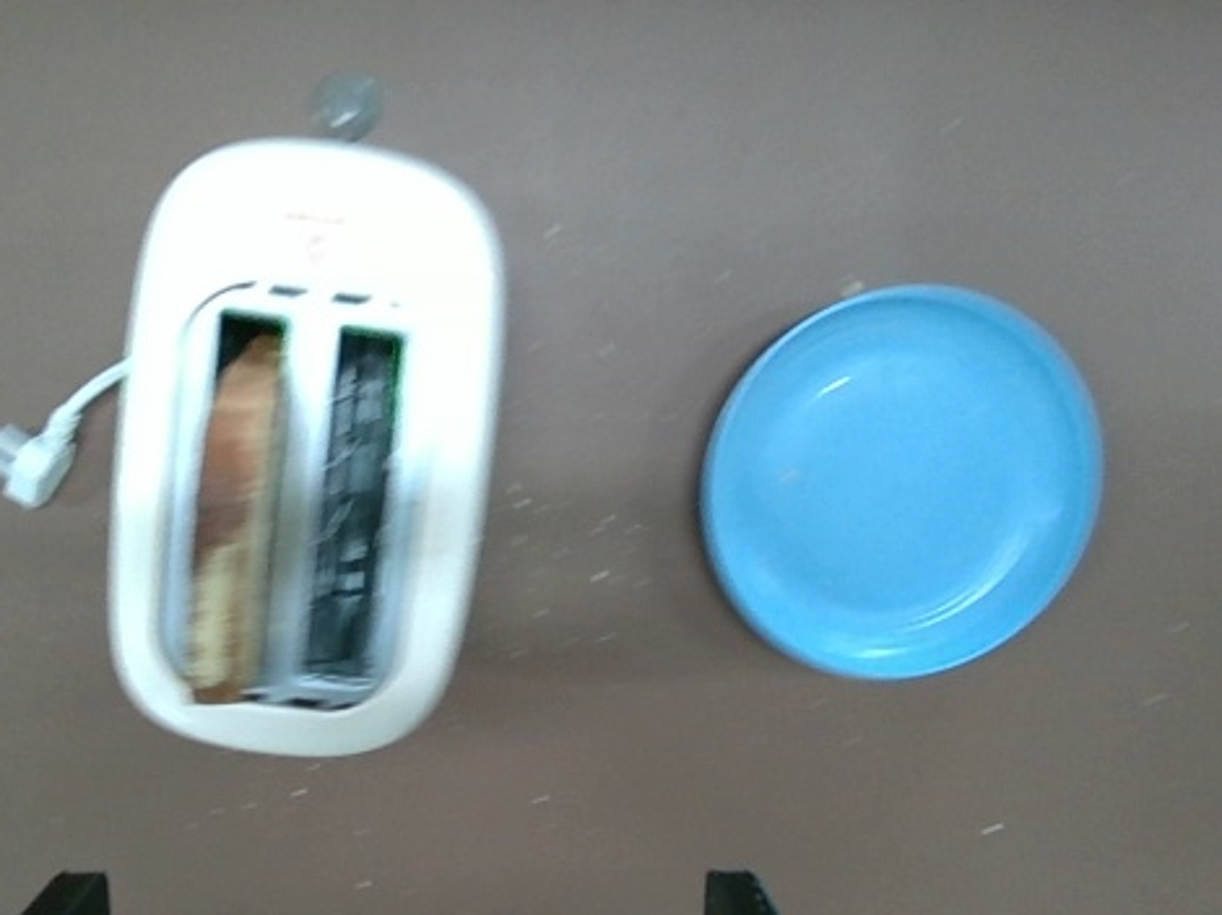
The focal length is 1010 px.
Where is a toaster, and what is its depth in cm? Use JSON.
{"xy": [308, 458], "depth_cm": 35.9}
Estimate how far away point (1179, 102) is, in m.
0.504
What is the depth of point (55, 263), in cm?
49.6
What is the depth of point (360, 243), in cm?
34.3
